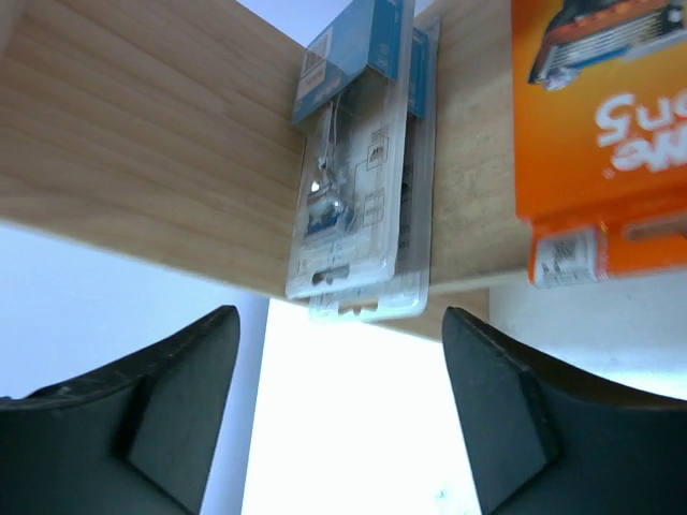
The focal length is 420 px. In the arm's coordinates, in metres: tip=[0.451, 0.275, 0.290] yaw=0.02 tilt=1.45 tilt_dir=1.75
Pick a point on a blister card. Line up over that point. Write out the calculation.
Blister card: at (351, 115)
Spot straight below the gripper: (648, 398)
Gap right in the picture ≈ -0.031 m
Gap up in the picture ≈ 0.146 m
Picture right, in the arm's axes = (cos(yaw), sin(yaw)) = (cos(0.02), sin(0.02)) = (1.000, 0.020)
Picture up, in the arm's axes = (-sin(yaw), cos(yaw)) = (-0.020, 1.000)
Move = gap right · picture right + gap up · picture up = -0.031 · (1.000, 0.020) + 0.146 · (-0.020, 1.000) = (-0.034, 0.145) m
Goal = tip + move = (0.451, 0.275) + (-0.034, 0.145) = (0.417, 0.420) m
Length of the move = √((-0.034)² + 0.145²) = 0.149 m
Already lined up (within 0.02 m)? 0.149 ≥ 0.02, so no
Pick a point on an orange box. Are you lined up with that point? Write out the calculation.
Orange box: at (599, 64)
Spot straight below the gripper: (648, 398)
Gap right in the picture ≈ 0.092 m, ignoring height (the point only appears left of the landing spot because of the viewpoint)
Gap up in the picture ≈ 0.074 m
Picture right, in the arm's axes = (cos(yaw), sin(yaw)) = (cos(0.02), sin(0.02)) = (1.000, 0.020)
Picture up, in the arm's axes = (-sin(yaw), cos(yaw)) = (-0.020, 1.000)
Move = gap right · picture right + gap up · picture up = 0.092 · (1.000, 0.020) + 0.074 · (-0.020, 1.000) = (0.091, 0.076) m
Goal = tip + move = (0.451, 0.275) + (0.091, 0.076) = (0.542, 0.351) m
Length of the move = √(0.091² + 0.076²) = 0.119 m
Lined up (within 0.02 m)? 0.119 ≥ 0.02, so no
